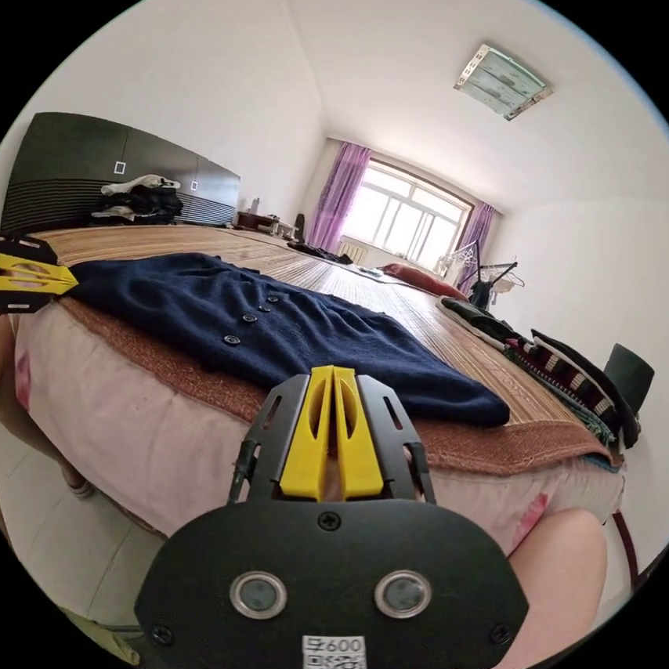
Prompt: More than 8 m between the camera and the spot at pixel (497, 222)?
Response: no

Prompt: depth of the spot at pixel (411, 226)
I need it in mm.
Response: 4952 mm

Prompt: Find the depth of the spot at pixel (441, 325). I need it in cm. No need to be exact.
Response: 65 cm

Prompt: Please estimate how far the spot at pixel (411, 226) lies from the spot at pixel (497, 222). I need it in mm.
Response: 2356 mm

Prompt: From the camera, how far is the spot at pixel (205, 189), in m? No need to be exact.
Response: 1.73 m

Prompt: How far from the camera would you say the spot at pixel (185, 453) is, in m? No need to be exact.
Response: 0.12 m

